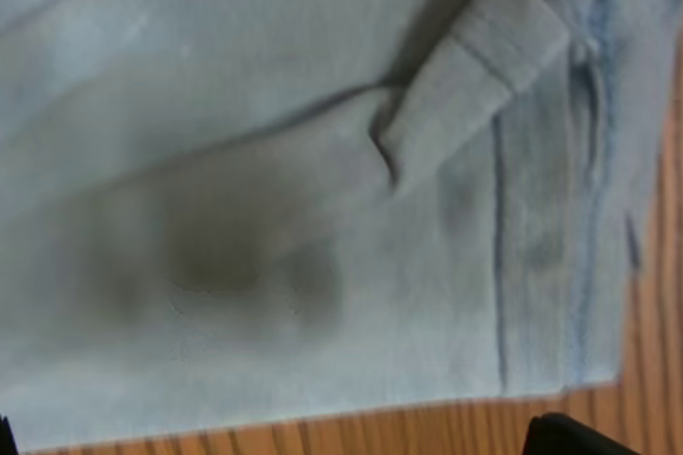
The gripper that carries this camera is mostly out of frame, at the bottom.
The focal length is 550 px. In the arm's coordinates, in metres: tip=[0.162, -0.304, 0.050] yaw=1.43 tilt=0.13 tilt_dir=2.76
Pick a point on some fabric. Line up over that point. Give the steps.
Fabric: at (251, 200)
Going straight down, the gripper lands at: (261, 302)
Offset right in the picture ≈ -0.003 m
Offset up in the picture ≈ 0.028 m
Picture right, in the arm's axes = (cos(yaw), sin(yaw)) = (cos(1.43), sin(1.43)) = (0.140, 0.990)
Picture up, in the arm's axes = (-sin(yaw), cos(yaw)) = (-0.990, 0.140)
Move = offset right · picture right + offset up · picture up = -0.003 · (0.140, 0.990) + 0.028 · (-0.990, 0.140) = (-0.028, 0.001) m
Goal = tip + move = (0.162, -0.304) + (-0.028, 0.001) = (0.134, -0.303) m
Distance to move = √((-0.028)² + 0.001²) = 0.028 m
Lined up already (within 0.02 m)? 0.028 ≥ 0.02, so no
